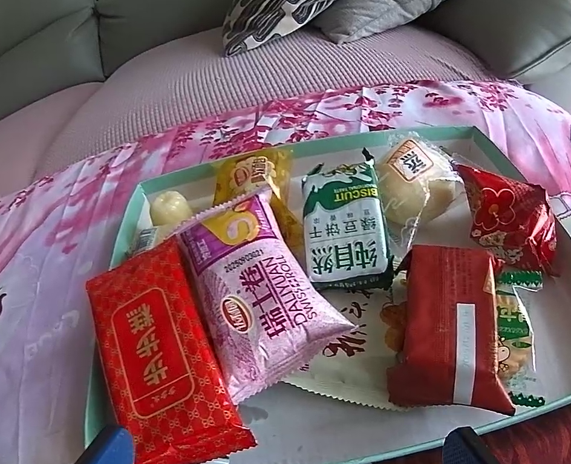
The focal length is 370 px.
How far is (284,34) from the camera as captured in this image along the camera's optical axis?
54.0cm

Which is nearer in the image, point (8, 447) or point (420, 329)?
point (420, 329)

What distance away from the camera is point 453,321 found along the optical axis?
0.143m

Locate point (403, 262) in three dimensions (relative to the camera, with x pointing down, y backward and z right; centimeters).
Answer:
(1.4, -17.5, 5.7)

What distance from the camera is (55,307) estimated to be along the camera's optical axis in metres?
0.250

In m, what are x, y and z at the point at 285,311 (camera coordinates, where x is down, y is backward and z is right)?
(0.034, -0.156, 0.000)

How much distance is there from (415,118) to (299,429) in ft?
1.056

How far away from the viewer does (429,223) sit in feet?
0.776

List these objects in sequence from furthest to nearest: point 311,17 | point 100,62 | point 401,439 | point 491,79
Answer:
point 100,62 > point 311,17 > point 491,79 > point 401,439

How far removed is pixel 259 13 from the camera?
51.9 centimetres

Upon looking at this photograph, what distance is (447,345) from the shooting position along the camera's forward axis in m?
0.137

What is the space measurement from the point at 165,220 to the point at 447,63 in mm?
474

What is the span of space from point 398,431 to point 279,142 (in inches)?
10.83

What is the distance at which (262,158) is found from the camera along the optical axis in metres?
0.249

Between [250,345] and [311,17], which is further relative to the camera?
[311,17]

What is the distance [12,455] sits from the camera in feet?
0.538

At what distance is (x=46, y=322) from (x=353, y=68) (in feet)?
1.502

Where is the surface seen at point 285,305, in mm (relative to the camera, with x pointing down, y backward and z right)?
(31, -157, 0)

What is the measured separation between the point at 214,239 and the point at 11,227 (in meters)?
0.339

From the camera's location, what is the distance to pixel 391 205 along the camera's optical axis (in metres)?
0.211

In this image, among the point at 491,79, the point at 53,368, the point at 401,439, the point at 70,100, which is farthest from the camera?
the point at 70,100

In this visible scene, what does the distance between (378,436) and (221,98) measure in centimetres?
43.5

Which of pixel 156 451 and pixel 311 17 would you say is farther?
pixel 311 17
